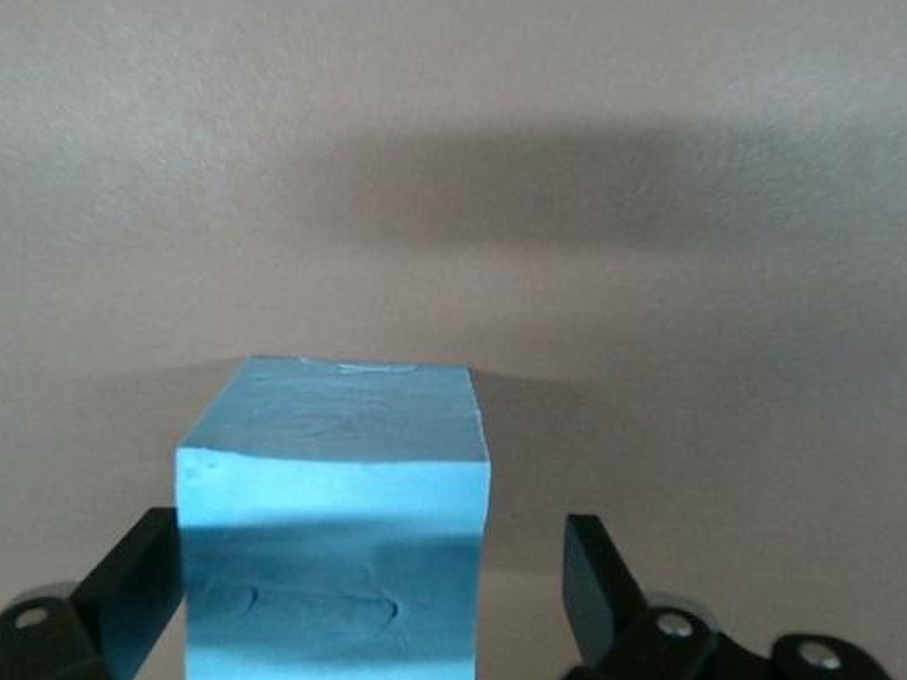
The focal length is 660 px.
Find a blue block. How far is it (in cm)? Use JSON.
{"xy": [333, 479], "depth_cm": 12.1}
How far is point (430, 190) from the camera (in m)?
0.169
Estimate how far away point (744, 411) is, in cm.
18.2
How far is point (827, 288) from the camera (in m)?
0.176
